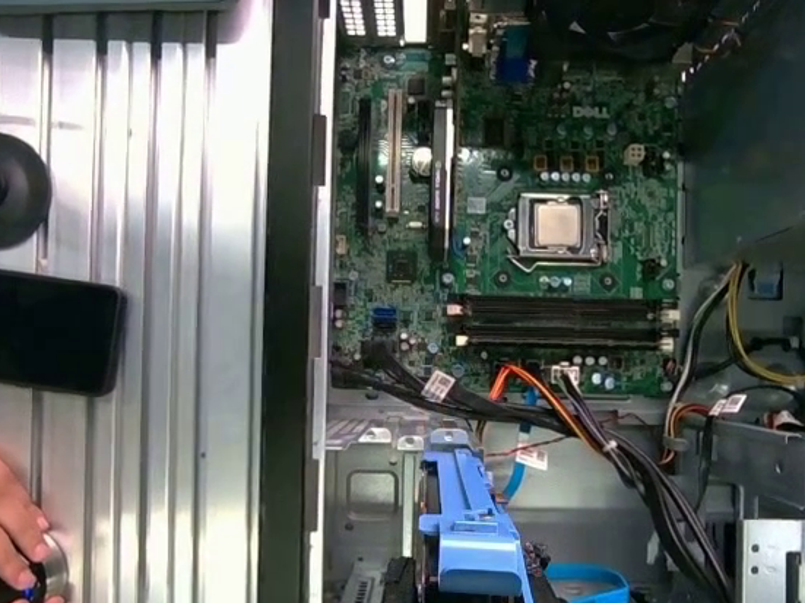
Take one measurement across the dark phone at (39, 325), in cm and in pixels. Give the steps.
Actual size ≈ 7.9 cm
Edges: (31, 386), (47, 276)
Size in the image = sqrt((47 - 31)^2 + (386 - 276)^2) = 111 px
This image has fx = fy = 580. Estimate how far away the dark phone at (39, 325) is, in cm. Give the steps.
Depth = focal length * actual size / size in the image = 580 * 7.9 / 111 = 41.3 cm
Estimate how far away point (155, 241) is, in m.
0.42
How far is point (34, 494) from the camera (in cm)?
41.8
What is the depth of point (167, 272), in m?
0.42
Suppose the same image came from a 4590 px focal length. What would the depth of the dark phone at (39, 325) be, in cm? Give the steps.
Depth = focal length * actual size / size in the image = 4590 * 7.9 / 111 = 326.7 cm
